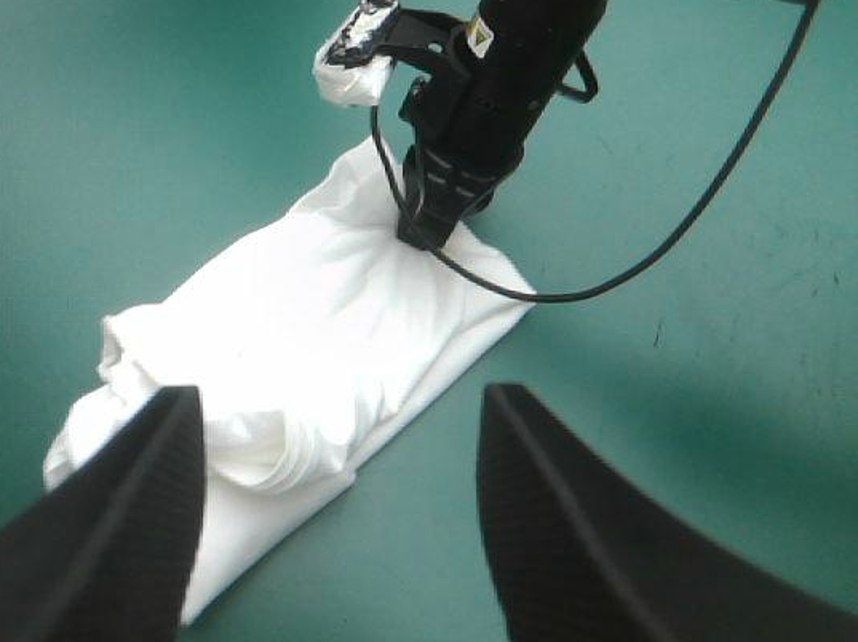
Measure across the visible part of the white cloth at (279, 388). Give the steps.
Physical size ≈ 15.2 cm
Endpoints: (182, 285), (356, 468)
Size in pixels = √((356 - 182)² + (468 - 285)²) = 253 px
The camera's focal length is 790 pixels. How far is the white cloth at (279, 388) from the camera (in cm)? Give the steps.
Depth = focal length × physical size / size in pixels = 790 × 15.2 / 253 = 47.5 cm
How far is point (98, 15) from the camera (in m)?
0.603
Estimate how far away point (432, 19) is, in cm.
40.1
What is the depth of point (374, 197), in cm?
52.3
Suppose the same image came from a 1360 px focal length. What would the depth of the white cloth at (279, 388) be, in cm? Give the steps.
Depth = focal length × physical size / size in pixels = 1360 × 15.2 / 253 = 81.7 cm
